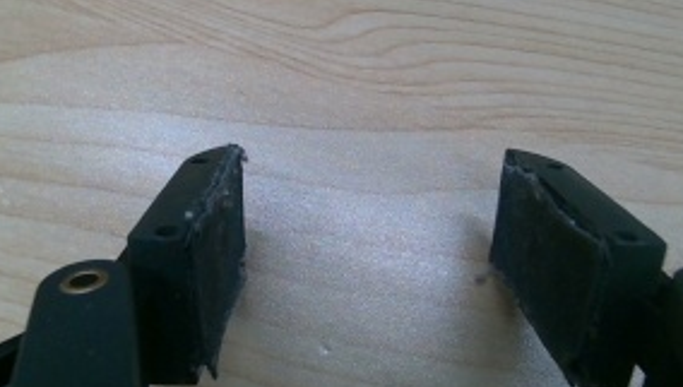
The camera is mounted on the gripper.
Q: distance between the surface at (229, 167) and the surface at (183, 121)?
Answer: roughly 4.2 centimeters
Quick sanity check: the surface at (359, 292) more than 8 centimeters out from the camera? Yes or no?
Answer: yes
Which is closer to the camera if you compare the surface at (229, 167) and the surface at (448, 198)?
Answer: the surface at (229, 167)
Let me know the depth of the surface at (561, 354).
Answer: roughly 7.7 centimeters
